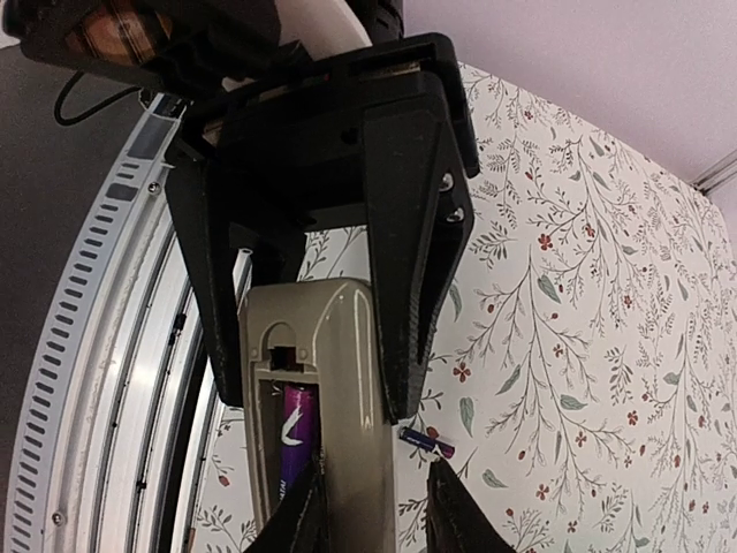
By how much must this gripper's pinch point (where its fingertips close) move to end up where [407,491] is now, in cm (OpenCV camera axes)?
(2.6, 10.7, 16.4)

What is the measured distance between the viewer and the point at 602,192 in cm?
42.1

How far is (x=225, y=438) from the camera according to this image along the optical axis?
243mm

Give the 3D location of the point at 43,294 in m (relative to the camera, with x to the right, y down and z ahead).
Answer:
(-0.262, 0.016, 0.238)

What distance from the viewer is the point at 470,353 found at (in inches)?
12.08

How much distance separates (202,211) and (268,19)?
0.204 ft

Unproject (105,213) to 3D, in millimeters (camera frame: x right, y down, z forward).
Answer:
(-221, -50, 274)

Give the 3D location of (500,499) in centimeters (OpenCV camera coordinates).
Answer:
(10.4, 18.1, 26.8)

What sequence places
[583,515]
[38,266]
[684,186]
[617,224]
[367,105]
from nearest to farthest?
1. [367,105]
2. [38,266]
3. [583,515]
4. [617,224]
5. [684,186]

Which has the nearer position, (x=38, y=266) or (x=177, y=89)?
(x=177, y=89)

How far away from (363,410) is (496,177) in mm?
344

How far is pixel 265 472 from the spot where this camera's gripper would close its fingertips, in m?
0.033

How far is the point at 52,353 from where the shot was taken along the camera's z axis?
0.226 meters

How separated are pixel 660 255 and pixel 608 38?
298mm

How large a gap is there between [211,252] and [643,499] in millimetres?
447

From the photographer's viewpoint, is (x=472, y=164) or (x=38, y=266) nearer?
(x=472, y=164)

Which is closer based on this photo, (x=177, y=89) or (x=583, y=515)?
(x=177, y=89)

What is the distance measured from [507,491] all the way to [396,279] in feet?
0.890

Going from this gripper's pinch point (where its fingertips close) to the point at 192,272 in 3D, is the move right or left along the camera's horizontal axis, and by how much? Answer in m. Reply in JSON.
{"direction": "left", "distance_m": 0.056}

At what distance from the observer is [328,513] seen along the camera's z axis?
0.088 m

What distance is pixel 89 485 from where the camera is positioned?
0.202 meters

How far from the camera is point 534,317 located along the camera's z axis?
1.094 feet

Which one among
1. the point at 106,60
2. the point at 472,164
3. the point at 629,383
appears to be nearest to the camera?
the point at 106,60

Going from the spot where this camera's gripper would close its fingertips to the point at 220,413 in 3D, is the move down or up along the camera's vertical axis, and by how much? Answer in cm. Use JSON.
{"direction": "down", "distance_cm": 4.5}

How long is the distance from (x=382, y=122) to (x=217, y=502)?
0.260 meters

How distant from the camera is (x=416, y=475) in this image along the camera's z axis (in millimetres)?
263

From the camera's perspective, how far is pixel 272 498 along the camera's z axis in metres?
0.100
